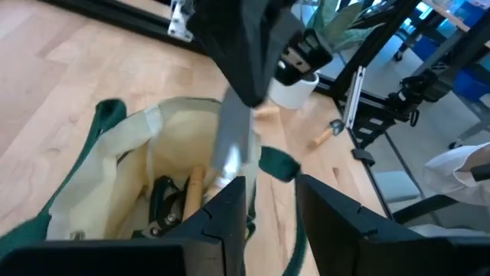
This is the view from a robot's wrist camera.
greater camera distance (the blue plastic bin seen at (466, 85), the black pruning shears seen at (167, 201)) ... the blue plastic bin
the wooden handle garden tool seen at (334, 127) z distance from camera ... 557 millimetres
